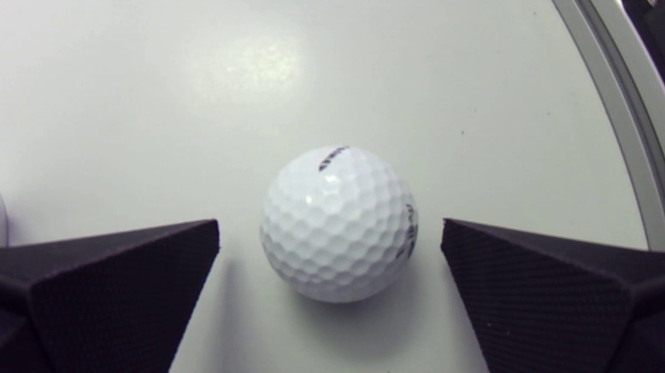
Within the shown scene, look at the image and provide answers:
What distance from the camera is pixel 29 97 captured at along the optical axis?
142 mm

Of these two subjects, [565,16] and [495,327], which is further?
[565,16]

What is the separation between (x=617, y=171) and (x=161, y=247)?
0.17 m

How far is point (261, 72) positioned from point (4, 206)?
0.13m

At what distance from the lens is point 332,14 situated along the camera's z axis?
156 millimetres

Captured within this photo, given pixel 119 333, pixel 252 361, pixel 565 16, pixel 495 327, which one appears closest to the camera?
pixel 119 333

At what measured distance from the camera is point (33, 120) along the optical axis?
0.455ft

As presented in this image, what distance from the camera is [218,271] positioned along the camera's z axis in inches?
4.88

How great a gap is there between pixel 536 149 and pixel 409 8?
0.273ft

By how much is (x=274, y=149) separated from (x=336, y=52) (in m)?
0.05

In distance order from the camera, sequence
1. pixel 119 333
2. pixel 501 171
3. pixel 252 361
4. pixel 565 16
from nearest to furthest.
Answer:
pixel 119 333, pixel 252 361, pixel 501 171, pixel 565 16

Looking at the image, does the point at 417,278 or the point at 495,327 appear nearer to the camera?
the point at 495,327

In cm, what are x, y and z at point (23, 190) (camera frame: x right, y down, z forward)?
(-13.2, 0.8, 12.9)

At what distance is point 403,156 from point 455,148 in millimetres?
20

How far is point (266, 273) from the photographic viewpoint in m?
0.12

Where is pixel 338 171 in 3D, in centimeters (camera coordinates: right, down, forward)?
(0.2, -0.4, 9.5)

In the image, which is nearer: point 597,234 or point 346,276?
point 346,276

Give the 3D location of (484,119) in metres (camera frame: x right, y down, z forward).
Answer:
(0.059, -0.025, 0.142)

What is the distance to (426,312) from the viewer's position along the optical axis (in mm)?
121

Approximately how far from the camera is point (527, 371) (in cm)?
7.1

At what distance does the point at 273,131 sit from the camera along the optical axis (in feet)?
0.46

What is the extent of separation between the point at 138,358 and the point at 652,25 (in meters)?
0.20

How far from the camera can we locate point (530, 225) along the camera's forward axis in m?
0.13
